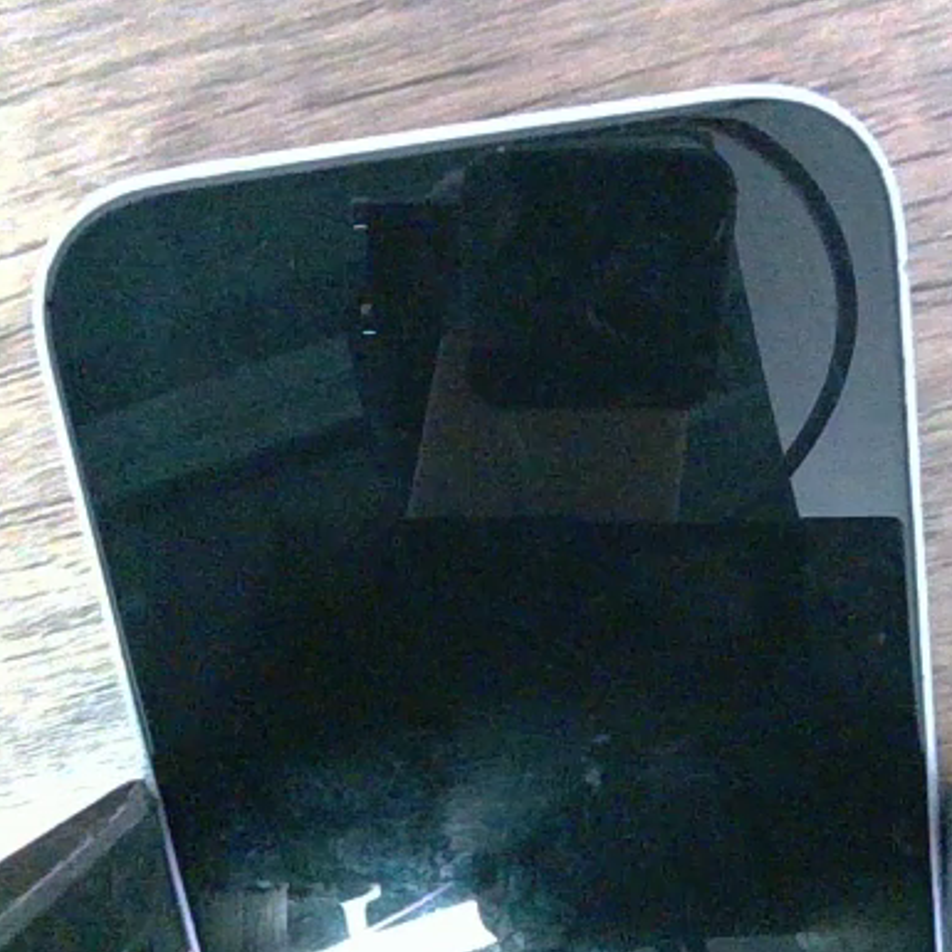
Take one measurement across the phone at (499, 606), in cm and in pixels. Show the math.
Real span ≈ 7.0 cm
Endpoints: (115, 629), (920, 581)
Apparent span = √((920 − 115)² + (629 − 581)²) = 806 px
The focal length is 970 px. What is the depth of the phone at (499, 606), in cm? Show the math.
Depth = focal length × real span ÷ apparent span = 970 × 7.0 ÷ 806 = 8.4 cm
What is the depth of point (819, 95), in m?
0.08
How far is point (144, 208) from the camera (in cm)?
7.8
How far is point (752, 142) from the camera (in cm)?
7.6
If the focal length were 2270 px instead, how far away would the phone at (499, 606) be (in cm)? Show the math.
Depth = focal length × real span ÷ apparent span = 2270 × 7.0 ÷ 806 = 19.7 cm
